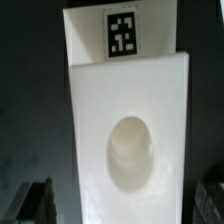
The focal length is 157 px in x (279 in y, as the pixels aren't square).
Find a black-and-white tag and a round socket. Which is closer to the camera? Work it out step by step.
Black-and-white tag: at (122, 33), depth ≈ 12.6 cm
Round socket: at (130, 150), depth ≈ 10.5 cm
Comparison: 10.5 < 12.6
Closer: round socket
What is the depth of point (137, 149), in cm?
10.3
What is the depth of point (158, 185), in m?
0.087
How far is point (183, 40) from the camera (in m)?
0.135
